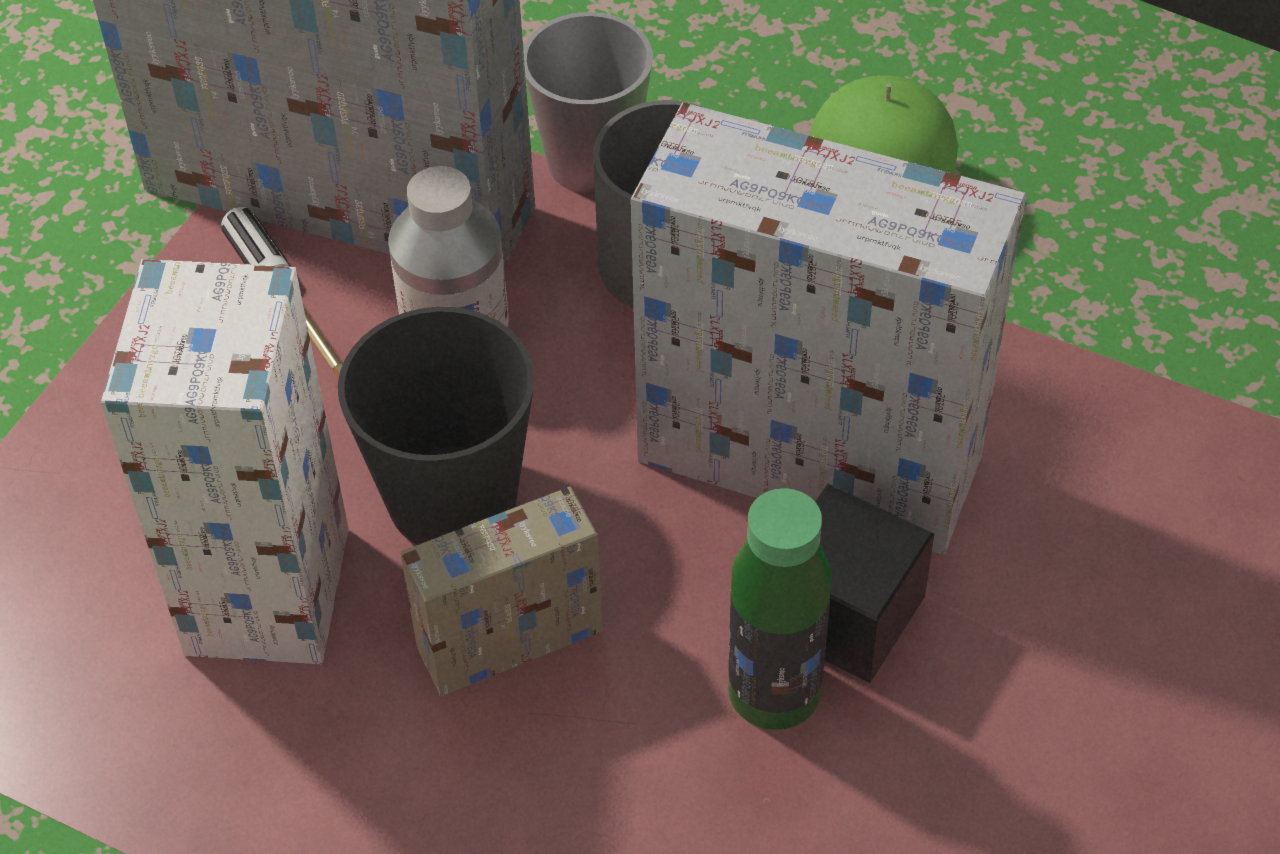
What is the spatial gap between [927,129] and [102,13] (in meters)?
0.42

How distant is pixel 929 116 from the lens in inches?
45.86

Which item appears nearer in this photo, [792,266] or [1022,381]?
[792,266]

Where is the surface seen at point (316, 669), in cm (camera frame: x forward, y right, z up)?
(104.8, -14.8, -11.1)

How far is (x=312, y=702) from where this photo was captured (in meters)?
1.04

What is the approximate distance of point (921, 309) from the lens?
3.123 ft

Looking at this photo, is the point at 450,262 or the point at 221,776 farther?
the point at 450,262

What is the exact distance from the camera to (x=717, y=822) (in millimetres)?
997

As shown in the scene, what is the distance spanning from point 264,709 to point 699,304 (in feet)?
0.88

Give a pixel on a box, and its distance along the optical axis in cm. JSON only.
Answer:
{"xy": [817, 316], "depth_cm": 98.1}

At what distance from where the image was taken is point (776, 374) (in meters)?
1.02

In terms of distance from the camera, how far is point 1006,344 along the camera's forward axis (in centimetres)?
115.8

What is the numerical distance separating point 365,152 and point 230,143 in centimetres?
8.0

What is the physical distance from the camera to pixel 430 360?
107.9cm

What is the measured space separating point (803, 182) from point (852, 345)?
7.4 centimetres

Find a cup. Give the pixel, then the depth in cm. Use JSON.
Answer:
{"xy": [438, 409], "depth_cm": 110.1}

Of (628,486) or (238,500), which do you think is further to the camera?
(628,486)

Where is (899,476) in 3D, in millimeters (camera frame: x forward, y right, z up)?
(1046, 119, -23)

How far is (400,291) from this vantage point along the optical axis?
43.86 inches
